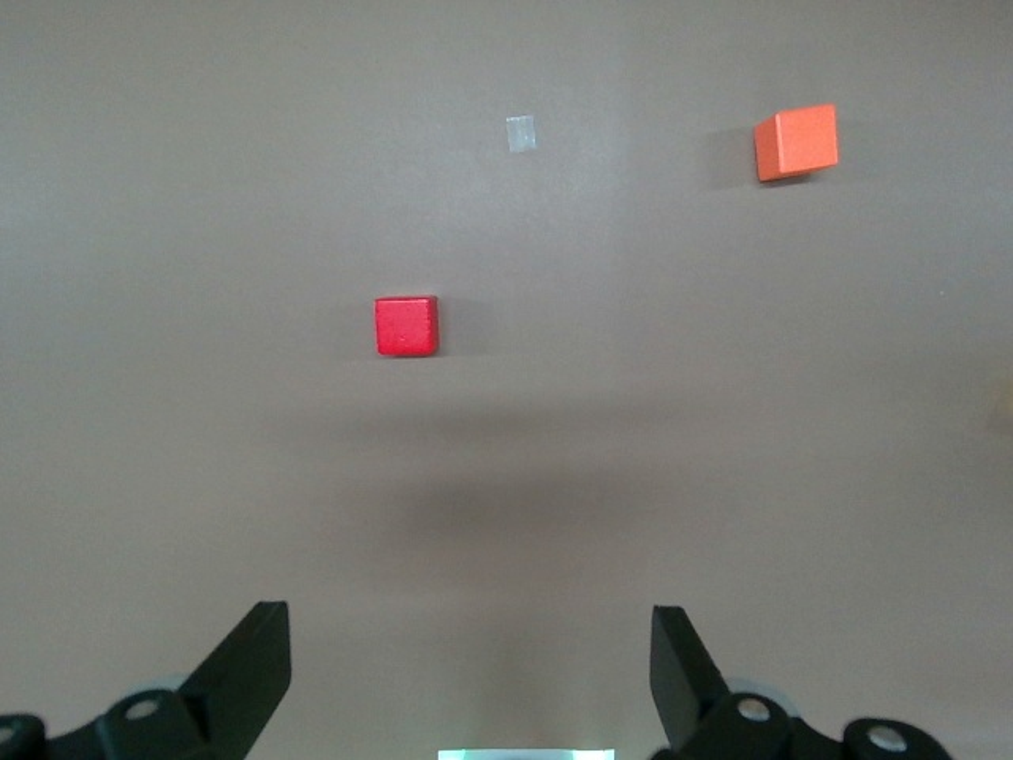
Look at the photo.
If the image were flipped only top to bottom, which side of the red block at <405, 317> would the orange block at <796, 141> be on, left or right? Right
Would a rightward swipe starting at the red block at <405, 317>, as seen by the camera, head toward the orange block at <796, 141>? Yes
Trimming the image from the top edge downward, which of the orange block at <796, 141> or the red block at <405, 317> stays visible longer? The red block
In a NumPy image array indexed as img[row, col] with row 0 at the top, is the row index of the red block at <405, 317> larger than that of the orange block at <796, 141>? Yes
